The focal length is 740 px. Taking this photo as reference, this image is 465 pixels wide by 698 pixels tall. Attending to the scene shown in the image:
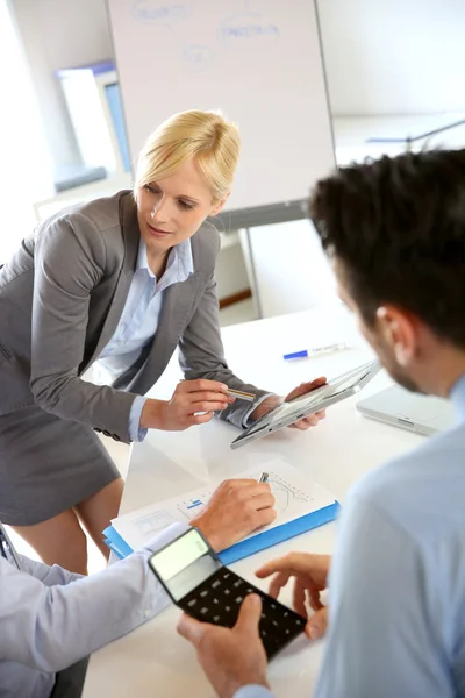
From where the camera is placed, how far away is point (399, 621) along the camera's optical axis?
551mm

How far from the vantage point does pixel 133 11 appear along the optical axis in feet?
7.48

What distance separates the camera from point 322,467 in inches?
48.3

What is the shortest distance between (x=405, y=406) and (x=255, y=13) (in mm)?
1571

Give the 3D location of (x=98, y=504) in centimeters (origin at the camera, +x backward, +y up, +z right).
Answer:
(-168, -35, -30)

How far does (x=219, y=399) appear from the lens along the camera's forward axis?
1316 mm

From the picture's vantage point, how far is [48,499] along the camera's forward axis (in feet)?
5.27

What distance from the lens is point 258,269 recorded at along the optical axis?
3264 mm

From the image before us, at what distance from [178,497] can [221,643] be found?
0.38m

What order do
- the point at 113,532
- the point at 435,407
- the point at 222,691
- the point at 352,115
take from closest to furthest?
the point at 222,691
the point at 113,532
the point at 435,407
the point at 352,115

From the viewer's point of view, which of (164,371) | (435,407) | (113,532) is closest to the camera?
(113,532)

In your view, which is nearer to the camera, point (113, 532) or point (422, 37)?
point (113, 532)

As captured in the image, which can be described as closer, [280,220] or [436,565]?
[436,565]

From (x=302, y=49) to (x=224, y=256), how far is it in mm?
1276

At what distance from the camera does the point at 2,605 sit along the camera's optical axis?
0.87 m

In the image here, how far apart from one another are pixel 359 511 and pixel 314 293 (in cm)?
273

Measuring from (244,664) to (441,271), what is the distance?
1.52ft

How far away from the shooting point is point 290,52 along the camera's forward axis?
2396 mm

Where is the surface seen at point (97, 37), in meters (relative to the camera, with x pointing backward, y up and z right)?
(-2.71, 1.14, -0.49)

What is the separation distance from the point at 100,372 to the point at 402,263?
1.64 meters

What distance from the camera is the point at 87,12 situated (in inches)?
105

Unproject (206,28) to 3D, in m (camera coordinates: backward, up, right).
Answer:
(-2.34, 1.01, -0.08)

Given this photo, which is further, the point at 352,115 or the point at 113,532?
the point at 352,115
